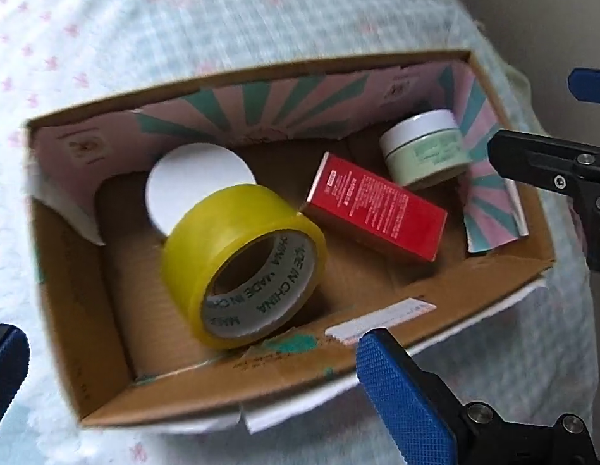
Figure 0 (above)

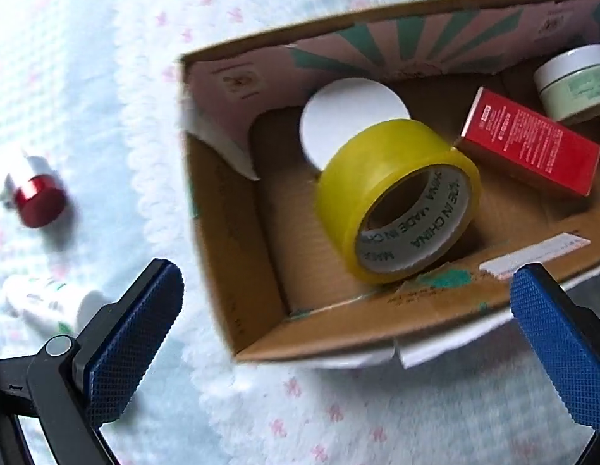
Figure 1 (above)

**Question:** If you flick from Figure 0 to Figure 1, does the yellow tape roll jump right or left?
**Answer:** Right

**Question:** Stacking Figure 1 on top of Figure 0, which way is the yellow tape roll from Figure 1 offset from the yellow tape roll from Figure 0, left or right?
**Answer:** Right

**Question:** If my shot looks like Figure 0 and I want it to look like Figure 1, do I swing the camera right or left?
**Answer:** Left

